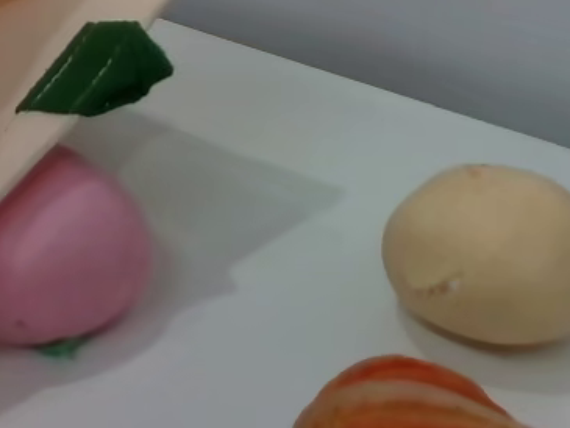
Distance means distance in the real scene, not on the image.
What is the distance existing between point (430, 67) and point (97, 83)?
252 mm

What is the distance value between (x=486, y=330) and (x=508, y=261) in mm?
23

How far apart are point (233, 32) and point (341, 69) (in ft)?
0.269

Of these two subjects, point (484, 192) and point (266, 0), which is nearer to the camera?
point (484, 192)

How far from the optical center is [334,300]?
316mm

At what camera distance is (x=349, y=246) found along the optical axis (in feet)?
1.123

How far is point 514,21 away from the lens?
437 mm

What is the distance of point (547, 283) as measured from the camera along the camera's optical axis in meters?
0.268

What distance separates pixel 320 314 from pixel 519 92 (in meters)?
0.193

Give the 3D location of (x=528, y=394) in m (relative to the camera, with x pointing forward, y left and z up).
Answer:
(0.282, -0.070, -0.052)

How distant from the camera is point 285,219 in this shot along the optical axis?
356 millimetres

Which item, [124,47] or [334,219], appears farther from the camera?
[334,219]

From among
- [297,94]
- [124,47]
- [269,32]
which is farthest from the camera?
[269,32]

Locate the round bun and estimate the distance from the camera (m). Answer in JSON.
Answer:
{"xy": [495, 252], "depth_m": 0.268}

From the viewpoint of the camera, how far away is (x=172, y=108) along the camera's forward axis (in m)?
0.435

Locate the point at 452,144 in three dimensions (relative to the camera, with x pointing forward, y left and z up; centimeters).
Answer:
(39.8, -6.9, 2.9)

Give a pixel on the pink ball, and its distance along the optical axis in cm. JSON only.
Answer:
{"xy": [42, 249], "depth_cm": 26.3}

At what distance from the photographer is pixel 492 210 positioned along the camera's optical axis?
0.271 metres

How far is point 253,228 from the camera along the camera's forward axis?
1.153 ft
